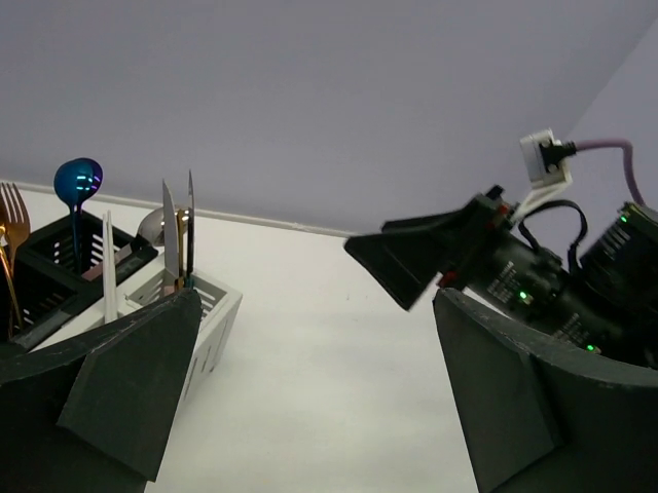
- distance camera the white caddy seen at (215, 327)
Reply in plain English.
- The range from the camera to the white caddy seen at (215, 327) is 0.420 metres.
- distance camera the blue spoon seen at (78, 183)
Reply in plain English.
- The range from the camera to the blue spoon seen at (78, 183) is 0.442 metres.
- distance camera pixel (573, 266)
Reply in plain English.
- The range from the camera to pixel (573, 266) is 0.295 metres.
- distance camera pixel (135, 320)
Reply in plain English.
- The range from the camera to pixel (135, 320) is 0.108 metres.
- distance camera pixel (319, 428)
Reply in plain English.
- The range from the camera to pixel (319, 428) is 0.516 metres.
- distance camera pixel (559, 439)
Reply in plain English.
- The range from the camera to pixel (559, 439) is 0.071 metres.
